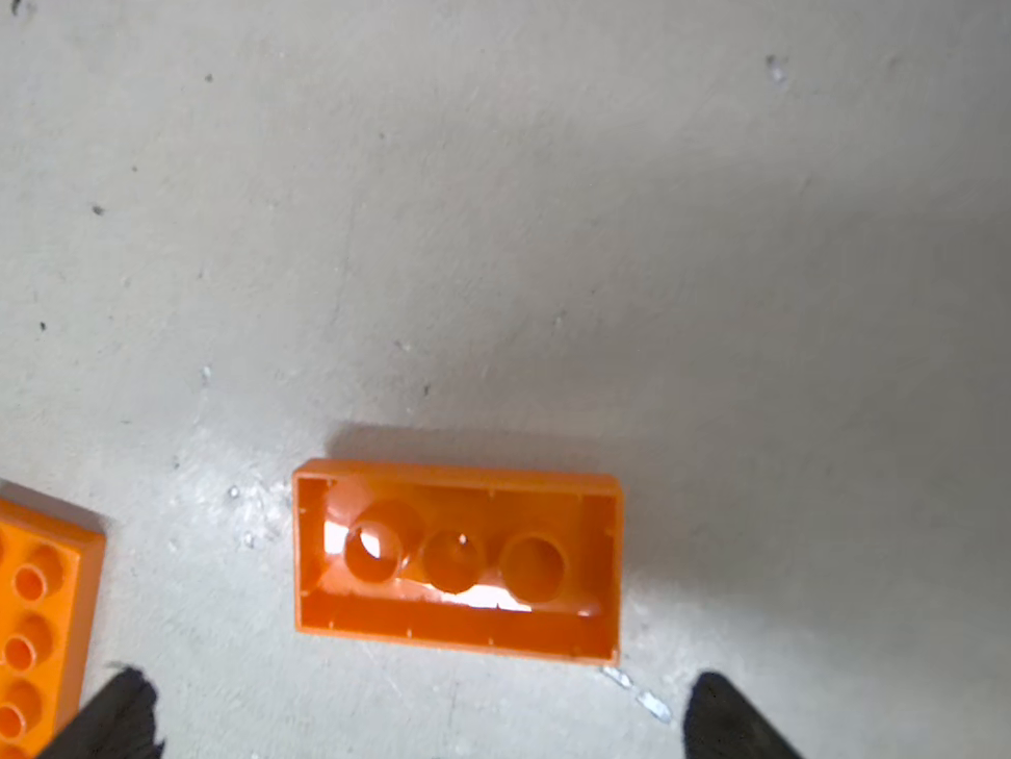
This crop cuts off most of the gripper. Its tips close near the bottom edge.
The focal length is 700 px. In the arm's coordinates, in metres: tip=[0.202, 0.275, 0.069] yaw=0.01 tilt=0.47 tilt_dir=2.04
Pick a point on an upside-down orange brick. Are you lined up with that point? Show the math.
Upside-down orange brick: pixel (460, 561)
Going straight down, the gripper lands at: (460, 591)
Gap right in the image ≈ 0.000 m
Gap up in the image ≈ 0.005 m
Image right, in the arm's axes = (cos(yaw), sin(yaw)) = (cos(0.01), sin(0.01)) = (1.000, 0.010)
Image up, in the arm's axes = (-sin(yaw), cos(yaw)) = (-0.010, 1.000)
Move = gap right × image right + gap up × image up = 0.000 × (1.000, 0.010) + 0.005 × (-0.010, 1.000) = (0.000, 0.005) m
Goal = tip + move = (0.202, 0.275) + (0.000, 0.005) = (0.202, 0.280) m
Length of the move = √(0.000² + 0.005²) = 0.005 m
Lined up (within 0.02 m)? 0.005 < 0.02, so yes
